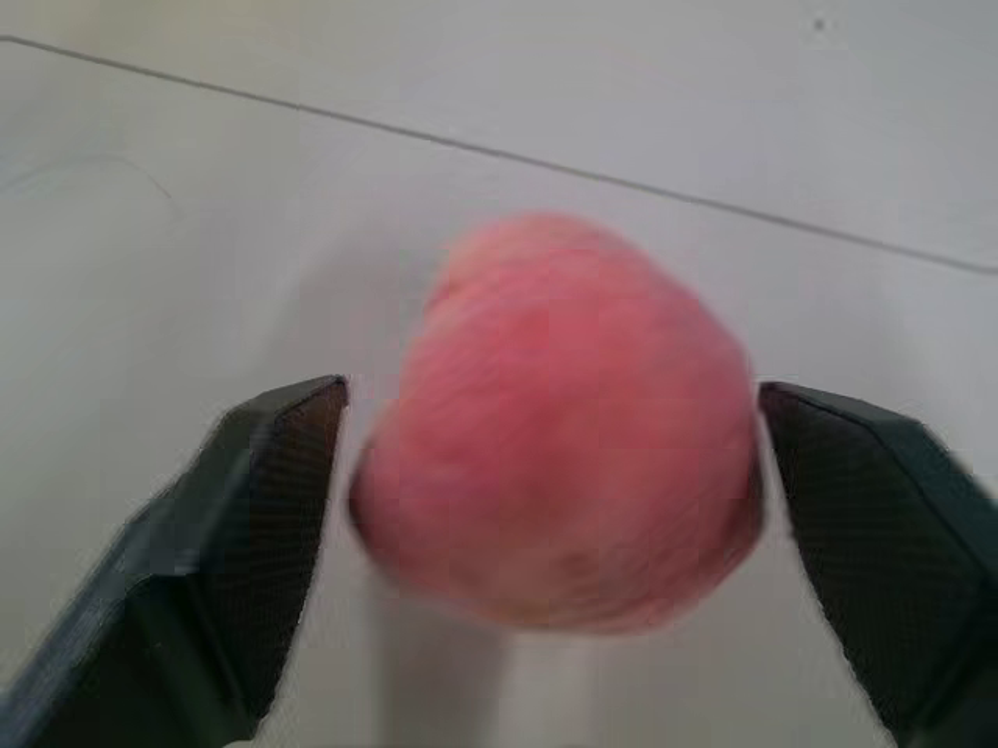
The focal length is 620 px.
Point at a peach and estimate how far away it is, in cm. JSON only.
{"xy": [555, 474], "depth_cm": 7.1}
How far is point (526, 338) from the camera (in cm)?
7.8
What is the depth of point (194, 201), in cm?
16.1
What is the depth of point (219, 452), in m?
0.07
